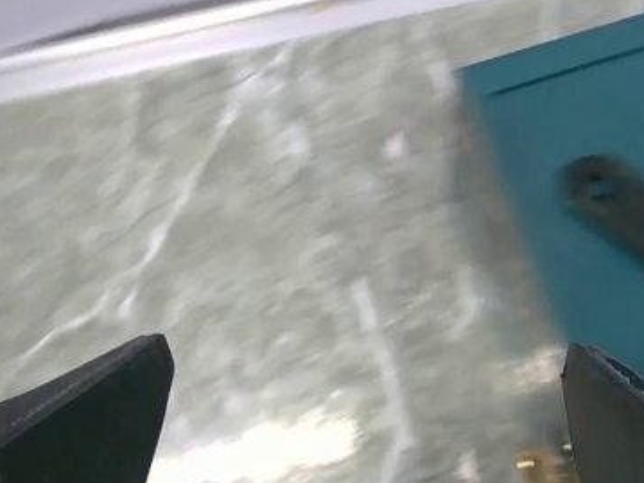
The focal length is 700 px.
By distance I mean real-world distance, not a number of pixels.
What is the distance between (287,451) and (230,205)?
6.02 inches

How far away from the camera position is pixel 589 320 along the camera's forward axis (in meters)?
0.24

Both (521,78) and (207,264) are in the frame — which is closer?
(521,78)

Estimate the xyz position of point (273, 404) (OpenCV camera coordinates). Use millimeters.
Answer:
(-27, 94, 407)

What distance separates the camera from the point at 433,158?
43.4 cm

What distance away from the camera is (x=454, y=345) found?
1.316 ft

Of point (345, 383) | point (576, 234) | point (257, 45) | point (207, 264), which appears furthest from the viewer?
point (257, 45)

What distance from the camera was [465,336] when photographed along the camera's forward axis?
1.317ft

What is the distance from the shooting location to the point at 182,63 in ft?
1.56

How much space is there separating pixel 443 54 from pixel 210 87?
0.15m

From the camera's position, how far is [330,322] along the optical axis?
0.41 metres

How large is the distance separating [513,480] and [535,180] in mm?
199

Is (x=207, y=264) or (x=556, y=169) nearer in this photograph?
(x=556, y=169)

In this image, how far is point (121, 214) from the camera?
17.80 inches

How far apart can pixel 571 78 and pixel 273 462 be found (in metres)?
0.26

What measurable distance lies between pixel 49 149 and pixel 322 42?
18.8 cm

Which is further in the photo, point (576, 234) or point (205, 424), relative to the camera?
point (205, 424)

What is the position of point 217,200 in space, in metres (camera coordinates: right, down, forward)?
(-0.063, -0.025, 0.446)

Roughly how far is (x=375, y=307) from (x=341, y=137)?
0.11 m

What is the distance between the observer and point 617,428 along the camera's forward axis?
0.359 ft

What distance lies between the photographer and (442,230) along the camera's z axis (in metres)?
0.42

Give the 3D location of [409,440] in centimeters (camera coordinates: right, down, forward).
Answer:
(5.0, 11.3, 39.0)

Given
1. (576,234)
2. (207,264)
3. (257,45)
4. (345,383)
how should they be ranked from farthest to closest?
(257,45), (207,264), (345,383), (576,234)
